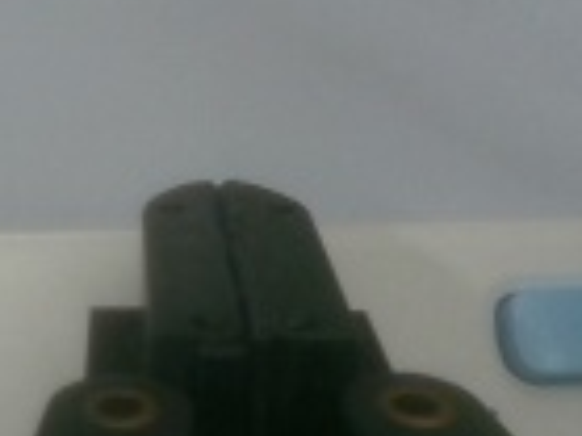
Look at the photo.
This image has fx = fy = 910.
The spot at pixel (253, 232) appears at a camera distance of 9.2 centimetres.
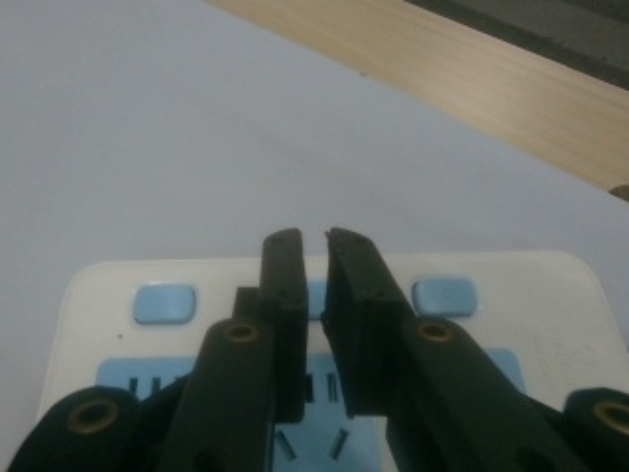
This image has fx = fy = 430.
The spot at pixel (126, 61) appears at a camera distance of 21.6 centimetres.
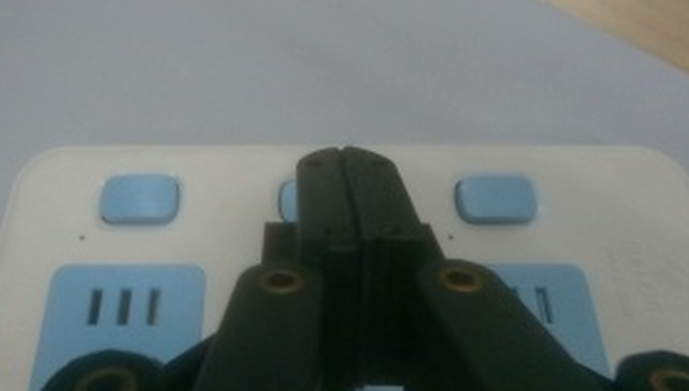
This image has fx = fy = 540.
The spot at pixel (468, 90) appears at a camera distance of 18.4 centimetres.
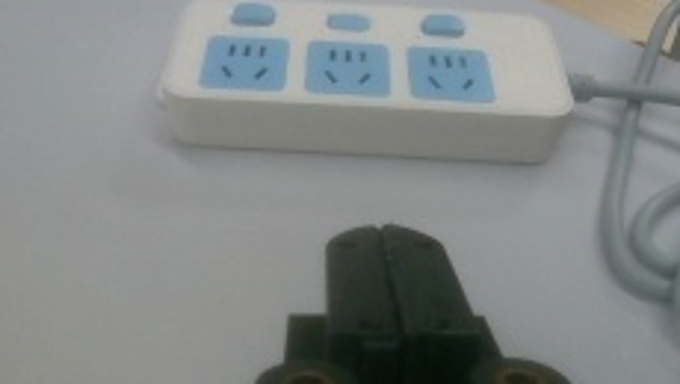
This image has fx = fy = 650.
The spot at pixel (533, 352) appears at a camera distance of 22.2 centimetres.
